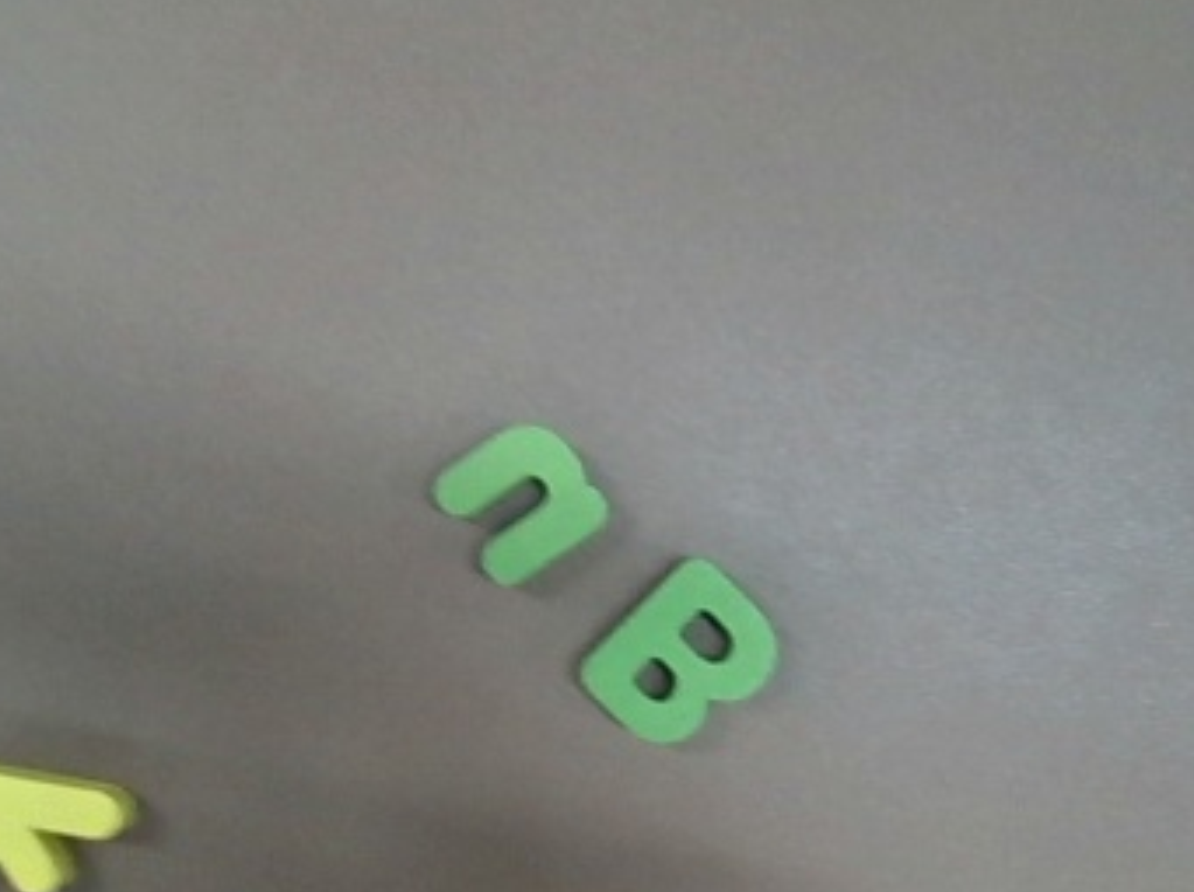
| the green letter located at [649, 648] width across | 3.0 centimetres. |
